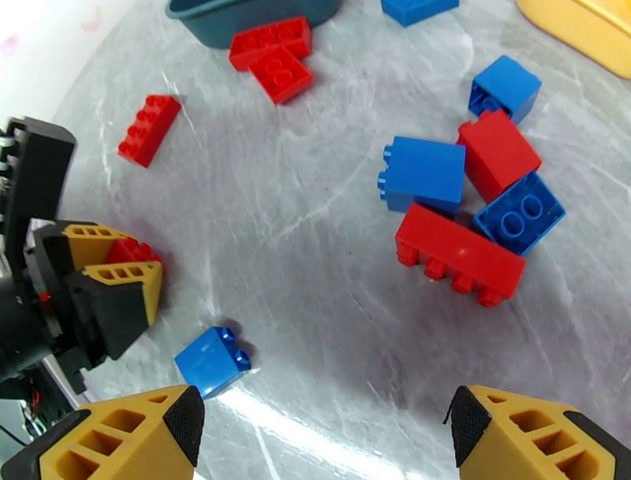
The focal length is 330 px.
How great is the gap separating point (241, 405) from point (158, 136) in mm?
219

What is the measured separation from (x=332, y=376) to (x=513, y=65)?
0.216 m

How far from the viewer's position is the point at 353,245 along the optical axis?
188 mm

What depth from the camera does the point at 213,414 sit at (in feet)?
0.603

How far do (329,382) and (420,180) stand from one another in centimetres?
11.7

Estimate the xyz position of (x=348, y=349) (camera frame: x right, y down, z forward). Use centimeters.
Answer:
(1.3, 5.8, 17.5)

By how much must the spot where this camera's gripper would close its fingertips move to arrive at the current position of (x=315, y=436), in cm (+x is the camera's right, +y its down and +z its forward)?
(-0.7, 6.1, 7.7)

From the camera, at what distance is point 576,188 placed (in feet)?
0.526

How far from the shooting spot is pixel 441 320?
16.7 cm

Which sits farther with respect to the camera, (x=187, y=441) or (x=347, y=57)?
(x=347, y=57)

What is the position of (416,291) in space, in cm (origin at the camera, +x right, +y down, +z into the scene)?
(5.0, 2.6, 17.4)

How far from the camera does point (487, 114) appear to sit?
0.514ft

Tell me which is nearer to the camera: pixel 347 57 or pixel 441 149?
pixel 441 149

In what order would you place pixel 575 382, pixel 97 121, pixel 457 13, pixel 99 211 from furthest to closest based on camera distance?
pixel 97 121, pixel 99 211, pixel 457 13, pixel 575 382

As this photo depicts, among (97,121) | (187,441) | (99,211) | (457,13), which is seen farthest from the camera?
(97,121)

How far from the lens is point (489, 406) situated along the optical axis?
7.3 cm

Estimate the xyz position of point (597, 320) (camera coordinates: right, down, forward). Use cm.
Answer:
(16.3, 4.6, 13.9)

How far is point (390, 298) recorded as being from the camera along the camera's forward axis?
0.578 feet

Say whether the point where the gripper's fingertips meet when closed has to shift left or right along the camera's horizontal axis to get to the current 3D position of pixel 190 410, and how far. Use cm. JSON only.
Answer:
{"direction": "left", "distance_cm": 4.1}

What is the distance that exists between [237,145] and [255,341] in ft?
0.443

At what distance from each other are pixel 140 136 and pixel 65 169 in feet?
0.421

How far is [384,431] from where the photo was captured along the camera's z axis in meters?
0.159

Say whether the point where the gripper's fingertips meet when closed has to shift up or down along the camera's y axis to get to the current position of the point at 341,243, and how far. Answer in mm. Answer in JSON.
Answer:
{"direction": "up", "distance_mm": 48}

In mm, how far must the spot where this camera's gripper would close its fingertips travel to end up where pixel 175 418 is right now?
45

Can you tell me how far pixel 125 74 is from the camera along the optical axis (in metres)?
0.310

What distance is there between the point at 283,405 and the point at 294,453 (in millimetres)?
32
